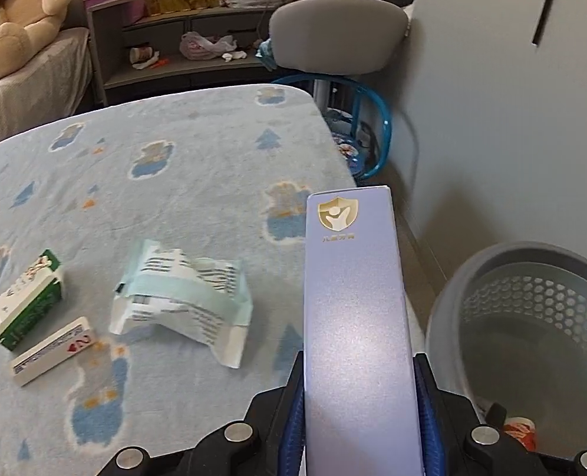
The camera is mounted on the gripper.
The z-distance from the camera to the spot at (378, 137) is 1159 mm.
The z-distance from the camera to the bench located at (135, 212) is 351 mm.
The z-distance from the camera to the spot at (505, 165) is 545 mm.
